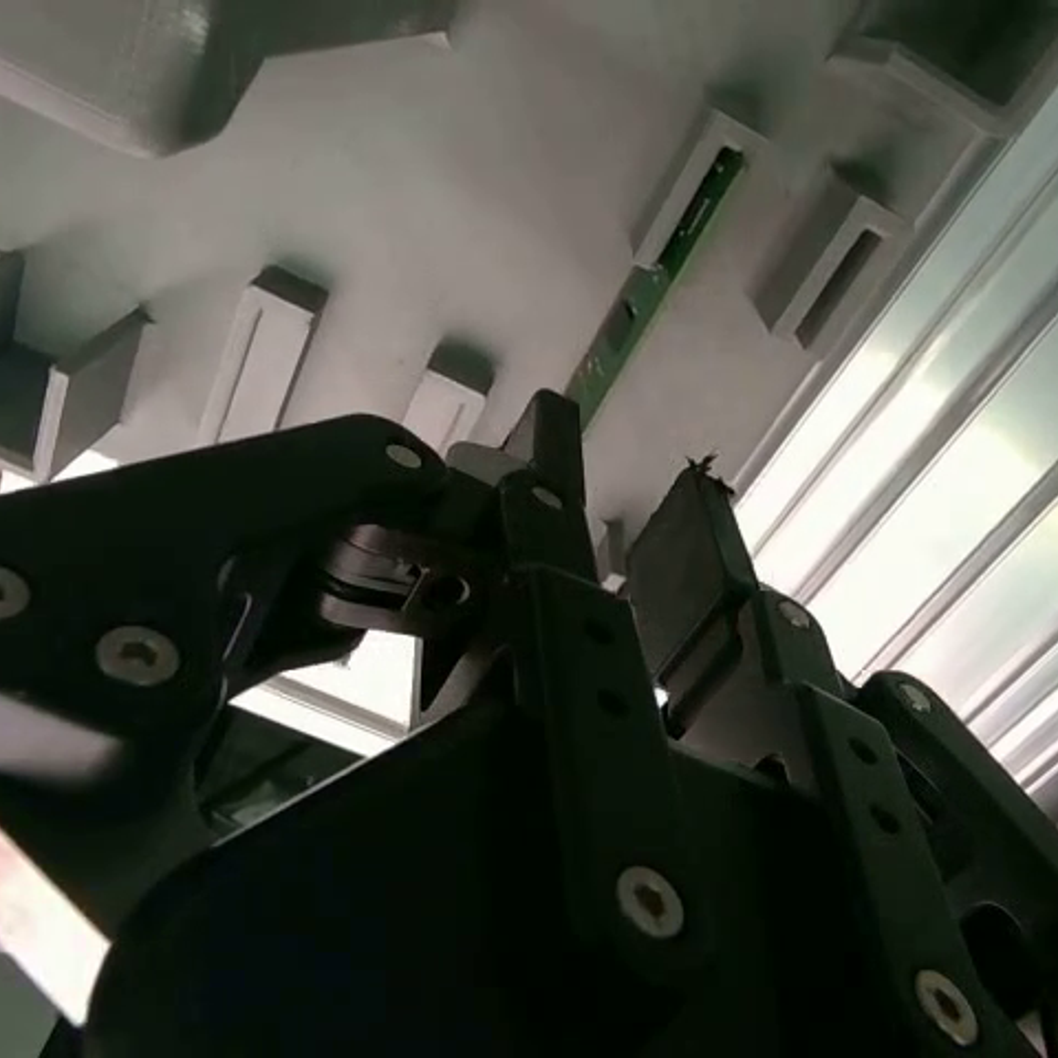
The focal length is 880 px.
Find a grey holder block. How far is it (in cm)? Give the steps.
Location: (838, 254)
Endpoints: (789, 338), (870, 199)
Apparent size = √((870 − 789)² + (338 − 199)²) = 161 px
True size ≈ 3.3 cm
Distance = focal length × true size ÷ apparent size = 880 × 3.3 ÷ 161 = 18.0 cm
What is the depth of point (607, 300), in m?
0.221
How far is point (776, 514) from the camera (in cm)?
26.0
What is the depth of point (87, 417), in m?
0.217
